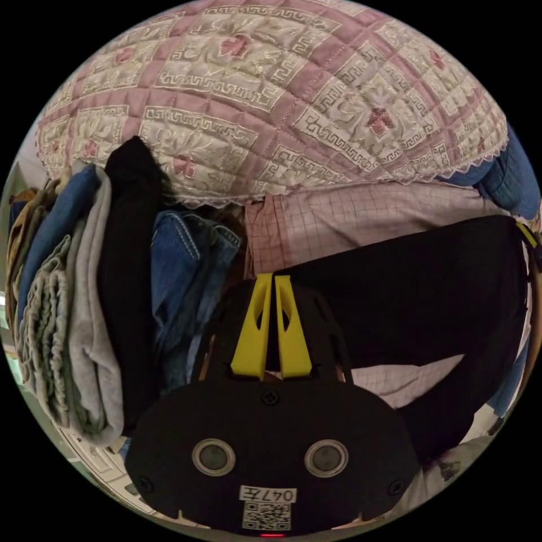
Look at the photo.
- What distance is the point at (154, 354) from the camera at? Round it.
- about 22 cm
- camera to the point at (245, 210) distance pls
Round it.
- about 34 cm
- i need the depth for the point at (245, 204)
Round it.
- about 33 cm
